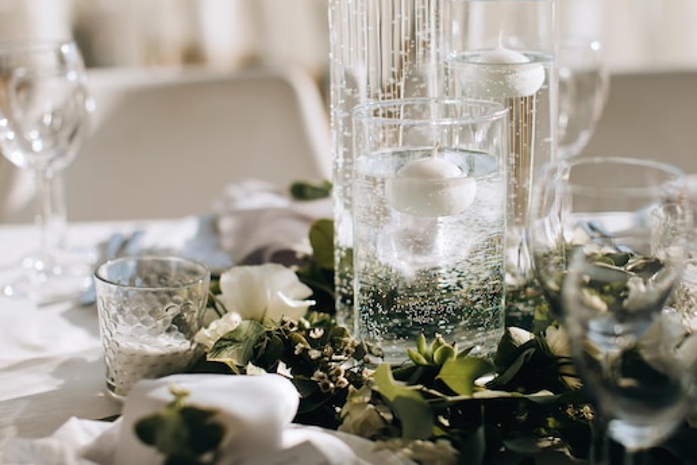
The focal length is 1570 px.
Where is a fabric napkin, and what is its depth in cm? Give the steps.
Position in the image: (265, 221)
Opposite edges: (218, 222), (331, 216)
Apparent size = √((331 - 218)² + (222 - 216)²) = 113 px
True size ≈ 9.4 cm
Distance = focal length · true size / apparent size = 1570 · 9.4 / 113 = 130.6 cm
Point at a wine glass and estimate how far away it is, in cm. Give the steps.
Position in the image: (578, 92)
Opposite edges: (572, 157), (584, 37)
Apparent size = √((584 - 572)² + (157 - 37)²) = 121 px
True size ≈ 10.5 cm
Distance = focal length · true size / apparent size = 1570 · 10.5 / 121 = 136.2 cm
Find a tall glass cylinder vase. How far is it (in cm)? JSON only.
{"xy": [524, 87], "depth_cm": 108.5}
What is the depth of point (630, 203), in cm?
99.8
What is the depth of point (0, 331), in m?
1.163
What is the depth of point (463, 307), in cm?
102.9
